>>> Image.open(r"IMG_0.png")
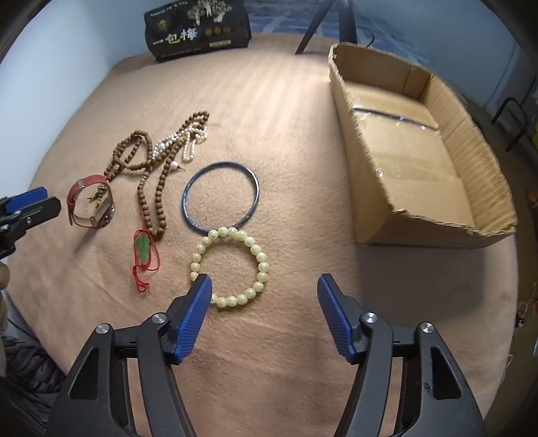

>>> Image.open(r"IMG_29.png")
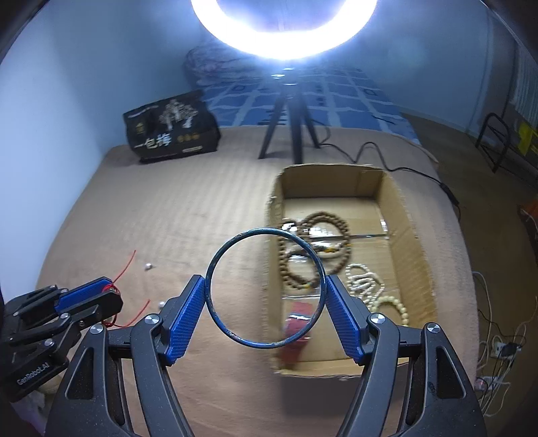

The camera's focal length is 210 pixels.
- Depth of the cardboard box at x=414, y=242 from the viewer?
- approx. 20.0 cm
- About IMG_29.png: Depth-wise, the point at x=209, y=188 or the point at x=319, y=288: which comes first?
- the point at x=319, y=288
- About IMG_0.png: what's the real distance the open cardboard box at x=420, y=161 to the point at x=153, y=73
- approx. 50.9 cm
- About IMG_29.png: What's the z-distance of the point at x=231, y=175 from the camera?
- approx. 39.2 cm
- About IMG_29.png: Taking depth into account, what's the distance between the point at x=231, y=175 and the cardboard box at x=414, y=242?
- approx. 33.1 cm
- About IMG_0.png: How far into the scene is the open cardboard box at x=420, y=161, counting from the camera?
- approx. 16.9 cm
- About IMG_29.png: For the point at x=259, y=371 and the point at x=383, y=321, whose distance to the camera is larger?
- the point at x=259, y=371
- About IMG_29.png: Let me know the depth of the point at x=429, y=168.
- approx. 35.3 cm
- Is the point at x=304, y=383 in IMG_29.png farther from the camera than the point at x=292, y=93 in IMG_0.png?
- no
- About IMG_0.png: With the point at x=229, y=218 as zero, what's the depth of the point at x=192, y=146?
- approx. 3.2 cm
